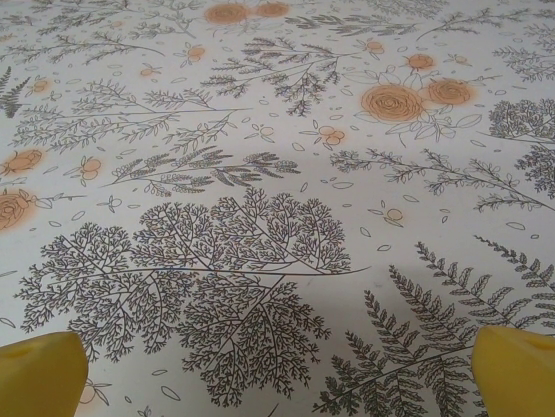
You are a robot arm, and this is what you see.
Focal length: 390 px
Depth comparison of the surface at (11, 2) and the surface at (437, 247): the farther is the surface at (11, 2).
How much farther the surface at (212, 288) is than the surface at (546, 395) from the camera: 4.2 inches.
Relative to the camera, the surface at (329, 280) sits at a depth of 7.0 inches.
The range from the camera to the surface at (249, 155) is 9.1 inches.
The distance between the lens and the surface at (144, 138) is 9.6 inches.
Taking depth into account, the surface at (546, 395) and the surface at (437, 247) are 4.7 inches apart.
